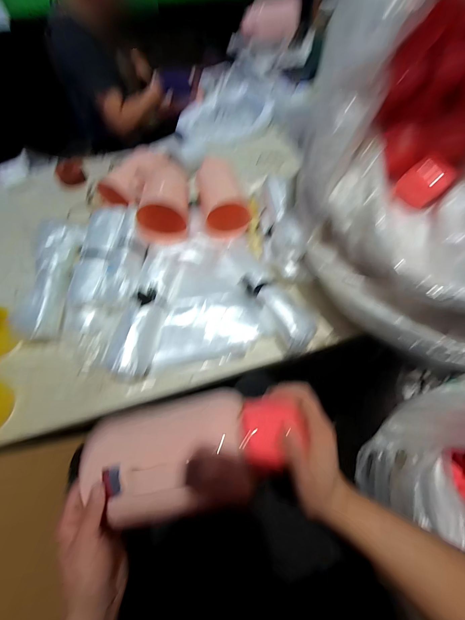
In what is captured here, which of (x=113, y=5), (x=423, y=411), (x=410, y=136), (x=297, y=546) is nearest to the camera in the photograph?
(x=297, y=546)

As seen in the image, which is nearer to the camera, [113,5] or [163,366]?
[163,366]

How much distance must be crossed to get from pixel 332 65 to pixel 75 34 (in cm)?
102.9

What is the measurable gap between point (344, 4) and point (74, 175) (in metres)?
0.82

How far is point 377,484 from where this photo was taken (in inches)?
18.66

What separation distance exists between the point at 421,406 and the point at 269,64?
1.35 metres

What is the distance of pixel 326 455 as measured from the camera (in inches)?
11.73

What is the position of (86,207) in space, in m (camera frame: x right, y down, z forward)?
(-0.447, -0.313, 0.819)

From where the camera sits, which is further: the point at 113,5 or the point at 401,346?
the point at 113,5

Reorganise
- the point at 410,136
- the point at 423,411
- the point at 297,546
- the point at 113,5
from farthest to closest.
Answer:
the point at 113,5, the point at 410,136, the point at 423,411, the point at 297,546

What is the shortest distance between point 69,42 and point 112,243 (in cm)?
81.5

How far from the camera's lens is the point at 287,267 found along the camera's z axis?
2.127 feet

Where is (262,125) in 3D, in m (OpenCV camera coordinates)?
(0.118, -0.717, 1.041)

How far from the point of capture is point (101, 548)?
0.921ft

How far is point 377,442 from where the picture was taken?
1.578 feet

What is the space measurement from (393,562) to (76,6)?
1.61 m

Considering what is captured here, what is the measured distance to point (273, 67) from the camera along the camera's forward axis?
1108 millimetres

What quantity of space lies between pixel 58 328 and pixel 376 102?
757mm

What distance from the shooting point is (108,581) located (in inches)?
11.16

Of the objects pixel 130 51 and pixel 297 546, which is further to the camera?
pixel 130 51

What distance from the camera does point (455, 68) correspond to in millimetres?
511

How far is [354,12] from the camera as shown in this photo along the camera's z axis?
37.7 centimetres

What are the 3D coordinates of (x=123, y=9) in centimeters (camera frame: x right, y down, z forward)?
(-44.0, -121.9, 108.6)
